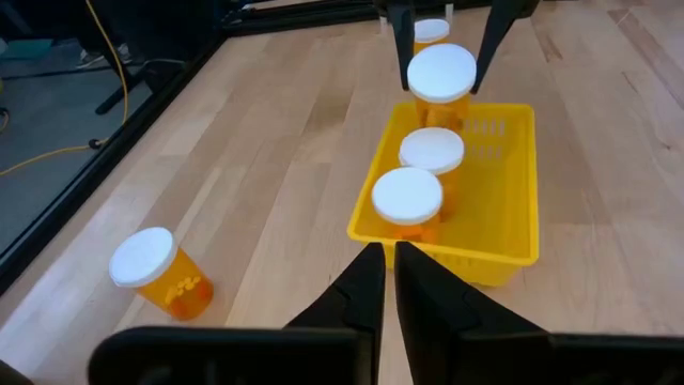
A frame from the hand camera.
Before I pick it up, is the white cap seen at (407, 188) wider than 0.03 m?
Yep.
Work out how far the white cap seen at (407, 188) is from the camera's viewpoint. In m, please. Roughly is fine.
About 0.23 m.
